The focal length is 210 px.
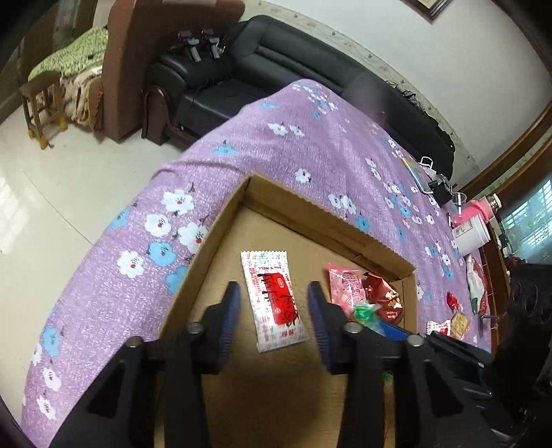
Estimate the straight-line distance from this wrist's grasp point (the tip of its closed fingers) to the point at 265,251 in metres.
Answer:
0.040

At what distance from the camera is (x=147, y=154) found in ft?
3.324

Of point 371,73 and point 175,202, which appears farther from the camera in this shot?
point 371,73

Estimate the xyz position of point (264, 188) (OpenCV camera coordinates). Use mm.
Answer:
(-8, -34, 164)

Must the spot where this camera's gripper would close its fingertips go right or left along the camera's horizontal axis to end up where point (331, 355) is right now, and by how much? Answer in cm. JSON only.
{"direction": "right", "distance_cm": 2.1}

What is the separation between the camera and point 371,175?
0.328 metres

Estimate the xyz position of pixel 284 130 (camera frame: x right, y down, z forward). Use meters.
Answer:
(0.013, -0.133, 0.258)

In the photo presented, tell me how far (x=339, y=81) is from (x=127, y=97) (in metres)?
1.235

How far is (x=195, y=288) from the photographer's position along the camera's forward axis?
0.407ft

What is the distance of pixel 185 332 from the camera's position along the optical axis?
7.3 centimetres

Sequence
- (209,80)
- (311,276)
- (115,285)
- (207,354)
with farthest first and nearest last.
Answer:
(209,80), (311,276), (115,285), (207,354)

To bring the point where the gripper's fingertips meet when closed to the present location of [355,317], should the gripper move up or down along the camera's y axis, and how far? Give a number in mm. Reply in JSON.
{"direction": "down", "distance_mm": 31}

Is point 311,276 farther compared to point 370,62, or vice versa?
point 370,62

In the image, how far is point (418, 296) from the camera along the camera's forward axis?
0.245 meters

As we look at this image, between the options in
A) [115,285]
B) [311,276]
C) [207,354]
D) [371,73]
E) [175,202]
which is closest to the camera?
[207,354]

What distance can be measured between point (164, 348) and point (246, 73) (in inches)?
54.69

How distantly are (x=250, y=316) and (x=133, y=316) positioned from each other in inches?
3.17

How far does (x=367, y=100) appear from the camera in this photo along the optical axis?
105.1cm

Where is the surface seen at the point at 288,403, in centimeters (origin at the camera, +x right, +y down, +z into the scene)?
(1.0, 12.5, 11.7)

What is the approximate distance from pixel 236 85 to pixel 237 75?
0.430 ft

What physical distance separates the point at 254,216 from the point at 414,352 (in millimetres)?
157

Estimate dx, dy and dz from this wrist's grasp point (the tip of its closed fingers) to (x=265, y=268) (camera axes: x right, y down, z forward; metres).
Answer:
(-0.006, -0.007, 0.025)

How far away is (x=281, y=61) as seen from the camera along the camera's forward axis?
1.001 meters

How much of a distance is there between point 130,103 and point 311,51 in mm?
1103

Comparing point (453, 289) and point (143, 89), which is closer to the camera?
point (453, 289)

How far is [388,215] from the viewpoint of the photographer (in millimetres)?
283

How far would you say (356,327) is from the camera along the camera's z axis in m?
0.076
